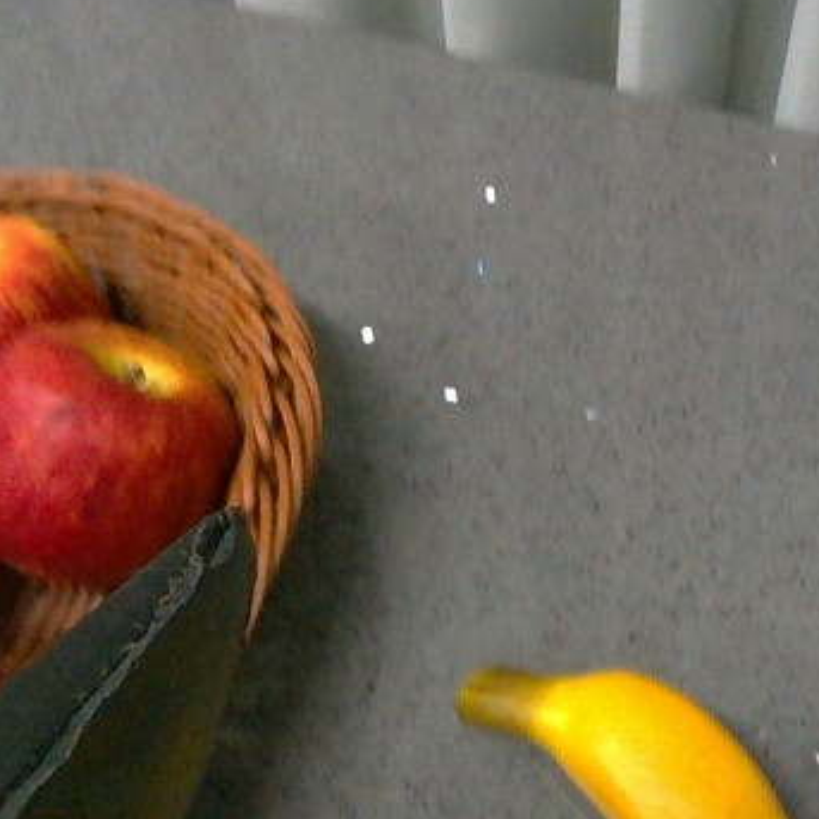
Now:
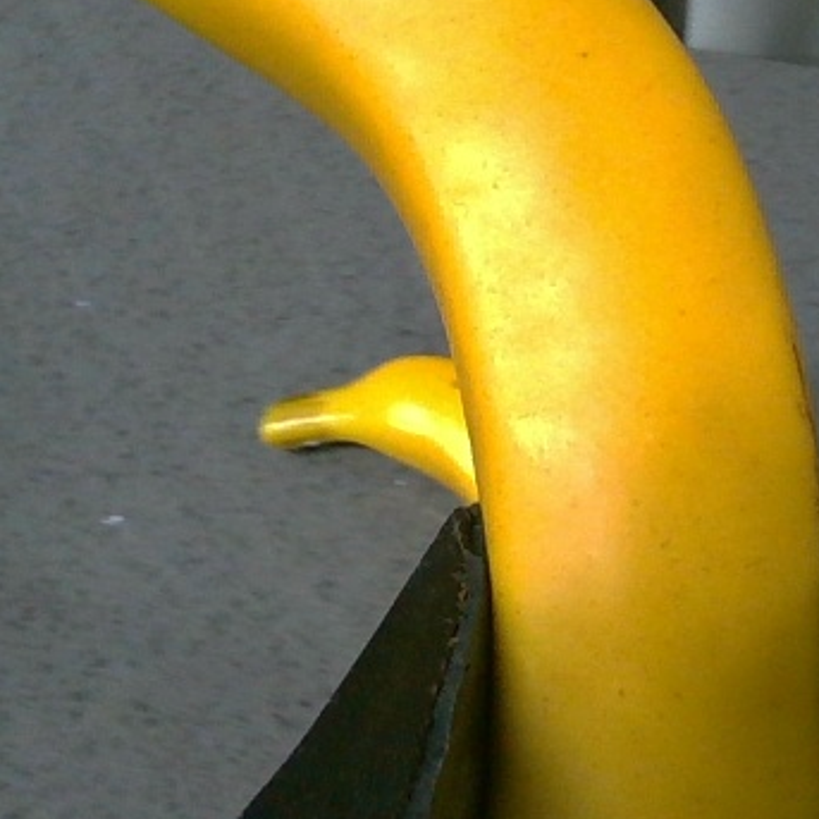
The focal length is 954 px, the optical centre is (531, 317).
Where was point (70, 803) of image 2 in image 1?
out of view
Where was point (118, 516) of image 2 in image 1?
[691, 658]
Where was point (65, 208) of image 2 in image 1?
[555, 312]
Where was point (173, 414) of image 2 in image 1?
[726, 549]
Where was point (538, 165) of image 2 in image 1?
out of view
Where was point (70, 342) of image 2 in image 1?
[593, 456]
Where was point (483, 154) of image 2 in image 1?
moved
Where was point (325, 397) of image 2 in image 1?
out of view
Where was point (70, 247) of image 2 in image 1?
[570, 353]
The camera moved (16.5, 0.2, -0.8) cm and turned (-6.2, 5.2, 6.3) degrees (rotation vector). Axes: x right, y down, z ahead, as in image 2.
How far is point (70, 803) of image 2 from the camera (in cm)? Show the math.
In image 1: out of view, so can't triangulate
Depth by eye ≈ 25.7 cm
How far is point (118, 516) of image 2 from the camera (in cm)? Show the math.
In image 1: (691, 658)
Lens distortion: small
With the camera's turn undone = (691, 658) rotated by (6.2, -5.2, -6.3) degrees = (629, 528)
Parallax in x = 629 - 118 = 511 px
Pixels from centre = 629 - 531 = 98 px
Depth = (focal length × move right - pixels from centre × move ahead) / parallax = (954 × 16.5 - 98 × (-0.8)) / 511 = (15741 - (-78.4)) / 511 = 15819.4 / 511 = 31.0 cm
